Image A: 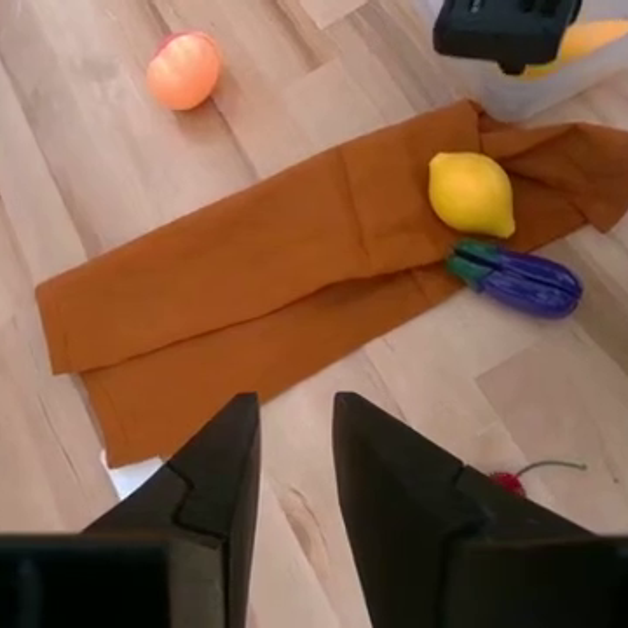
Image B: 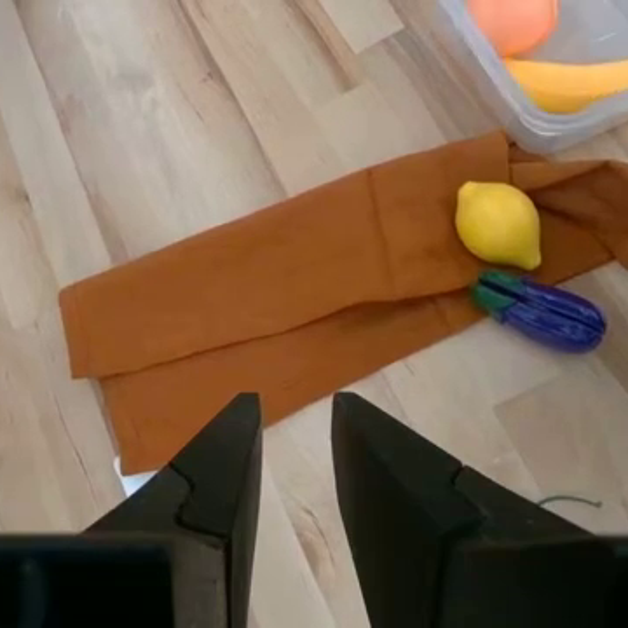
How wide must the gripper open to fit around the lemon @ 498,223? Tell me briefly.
I'd estimate 0.047 m.
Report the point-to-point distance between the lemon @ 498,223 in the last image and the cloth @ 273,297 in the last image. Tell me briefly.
Roughly 0.145 m in a straight line.
